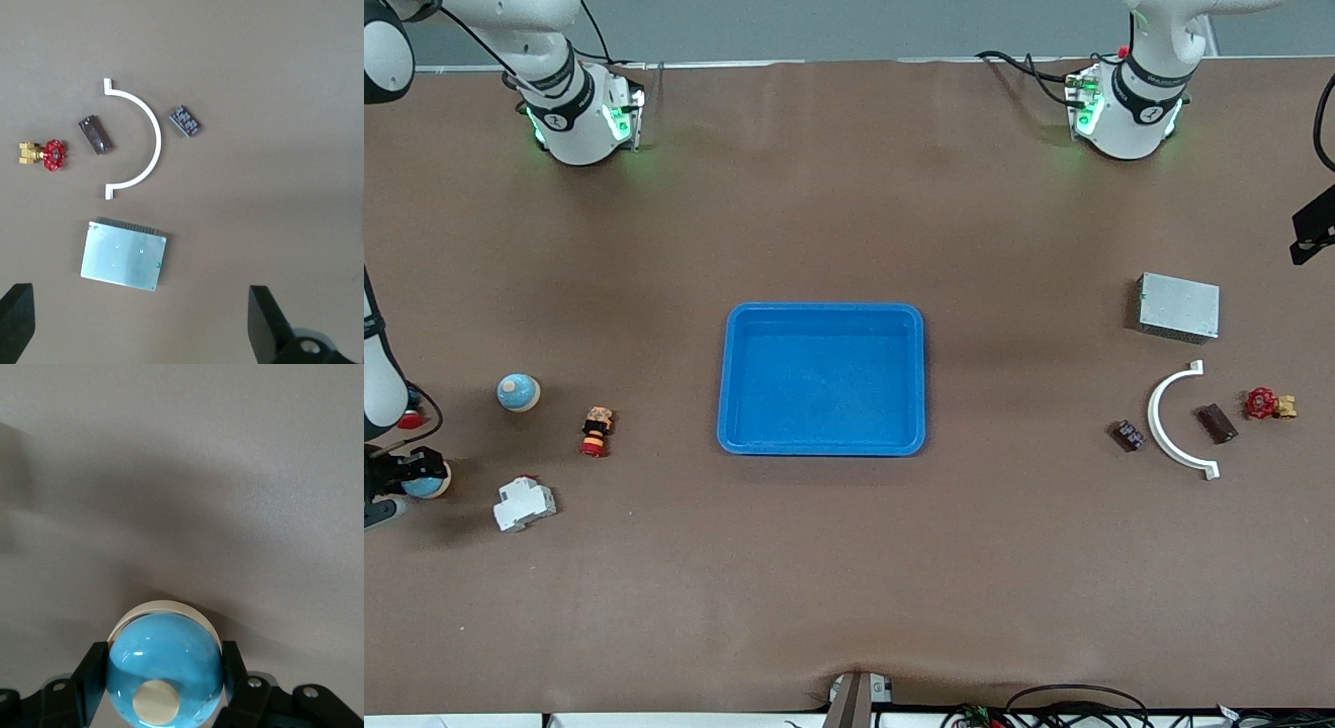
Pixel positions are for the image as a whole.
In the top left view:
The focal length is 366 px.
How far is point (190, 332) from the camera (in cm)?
66.6
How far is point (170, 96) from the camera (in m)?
0.605
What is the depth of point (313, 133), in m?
0.610
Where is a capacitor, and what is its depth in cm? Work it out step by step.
Position in the image: (96, 135)
Opposite edges: (86, 118), (106, 153)
Span in the image = sqrt((106 - 86)^2 + (153 - 118)^2) = 40 px
True span: about 6.6 cm
Distance from the camera = focal length * true span / span in the image = 366 * 6.6 / 40 = 60.4 cm
